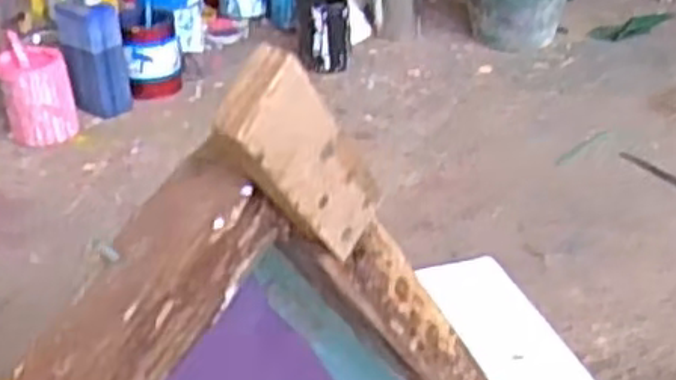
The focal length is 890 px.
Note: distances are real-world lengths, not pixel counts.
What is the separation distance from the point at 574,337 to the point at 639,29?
2.589 feet

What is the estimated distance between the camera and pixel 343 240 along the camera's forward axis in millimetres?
316

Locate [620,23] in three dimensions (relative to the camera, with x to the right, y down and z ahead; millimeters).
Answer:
(533, -314, 1649)

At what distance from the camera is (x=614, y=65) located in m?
1.52

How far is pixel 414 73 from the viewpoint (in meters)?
1.56

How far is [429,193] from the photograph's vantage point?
125.3 centimetres

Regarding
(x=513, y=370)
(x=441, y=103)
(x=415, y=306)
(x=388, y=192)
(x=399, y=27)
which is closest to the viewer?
(x=415, y=306)

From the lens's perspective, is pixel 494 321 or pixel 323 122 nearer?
pixel 323 122

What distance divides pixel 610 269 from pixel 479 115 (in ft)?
1.33

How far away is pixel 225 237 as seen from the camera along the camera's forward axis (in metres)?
0.29

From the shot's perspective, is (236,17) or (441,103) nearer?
(441,103)

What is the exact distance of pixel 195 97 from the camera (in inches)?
58.55

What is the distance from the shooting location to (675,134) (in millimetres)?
1336

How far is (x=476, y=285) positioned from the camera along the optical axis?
1.06m

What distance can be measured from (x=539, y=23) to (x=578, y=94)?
0.568 feet

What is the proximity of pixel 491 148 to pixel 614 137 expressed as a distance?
0.20m

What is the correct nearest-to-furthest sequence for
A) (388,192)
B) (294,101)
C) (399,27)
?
1. (294,101)
2. (388,192)
3. (399,27)

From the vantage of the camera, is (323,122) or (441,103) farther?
(441,103)

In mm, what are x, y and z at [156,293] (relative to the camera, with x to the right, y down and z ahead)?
(-56, 32, 279)

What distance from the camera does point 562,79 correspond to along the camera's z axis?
4.913 feet

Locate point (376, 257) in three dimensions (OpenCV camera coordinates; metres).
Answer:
(0.016, 0.028, 0.368)

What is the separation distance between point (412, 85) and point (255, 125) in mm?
1289

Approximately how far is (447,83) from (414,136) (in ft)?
0.60
